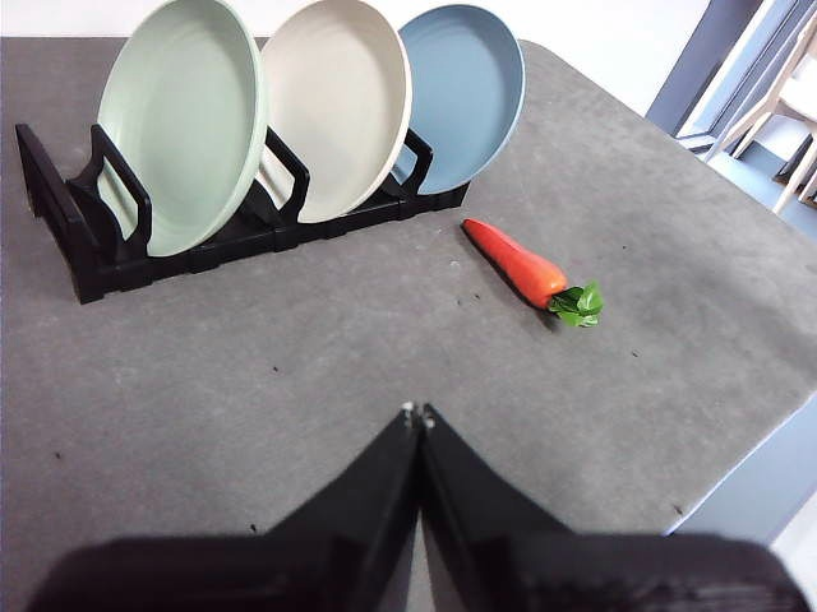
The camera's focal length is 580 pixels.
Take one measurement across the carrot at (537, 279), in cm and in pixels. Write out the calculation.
Real size ~ 14.9 cm
Edge pixels: (476, 245), (598, 313)
Apparent size = sqrt((598 - 476)**2 + (313 - 245)**2) = 140 px
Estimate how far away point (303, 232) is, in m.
0.534
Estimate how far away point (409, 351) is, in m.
0.487
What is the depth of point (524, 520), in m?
0.082
